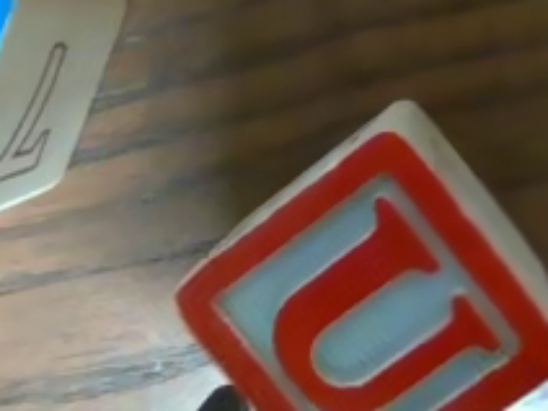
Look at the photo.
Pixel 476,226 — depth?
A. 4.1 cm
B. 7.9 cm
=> B. 7.9 cm
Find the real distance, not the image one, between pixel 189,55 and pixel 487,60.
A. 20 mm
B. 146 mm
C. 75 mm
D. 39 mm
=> D. 39 mm
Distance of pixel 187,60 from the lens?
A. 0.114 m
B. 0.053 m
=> A. 0.114 m
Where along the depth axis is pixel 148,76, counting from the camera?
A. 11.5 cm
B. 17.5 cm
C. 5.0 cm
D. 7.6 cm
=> A. 11.5 cm
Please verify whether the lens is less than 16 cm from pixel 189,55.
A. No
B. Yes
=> B. Yes
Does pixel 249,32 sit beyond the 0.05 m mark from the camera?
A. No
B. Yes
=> B. Yes
